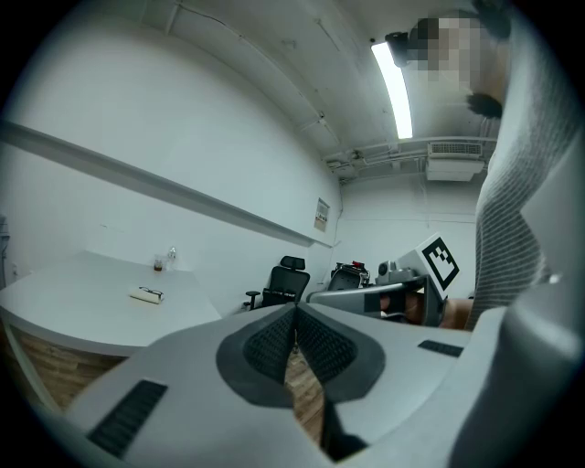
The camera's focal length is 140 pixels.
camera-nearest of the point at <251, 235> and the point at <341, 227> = the point at <251, 235>
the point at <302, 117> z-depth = 1.67 m
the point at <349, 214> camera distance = 2.76 m
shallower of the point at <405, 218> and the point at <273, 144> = the point at <273, 144>
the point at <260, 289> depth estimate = 1.71 m
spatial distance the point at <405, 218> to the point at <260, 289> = 2.62 m
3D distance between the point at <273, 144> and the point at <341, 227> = 2.03 m
